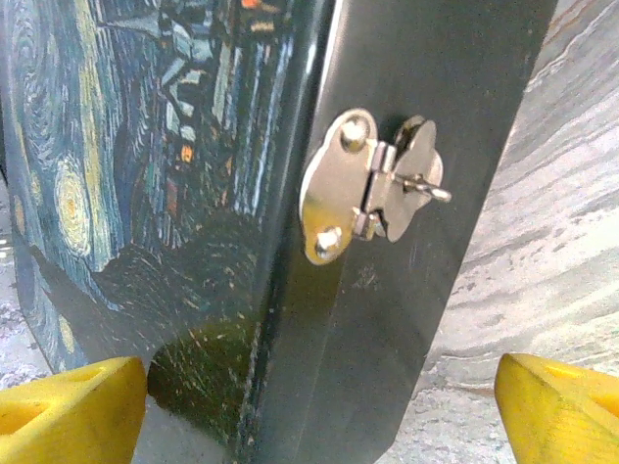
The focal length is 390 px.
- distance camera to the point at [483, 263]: 118 mm.
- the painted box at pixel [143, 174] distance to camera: 82 mm.
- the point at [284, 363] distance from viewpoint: 64 mm.
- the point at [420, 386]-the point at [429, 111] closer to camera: The point at [429, 111].
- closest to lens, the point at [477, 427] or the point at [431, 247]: The point at [431, 247].
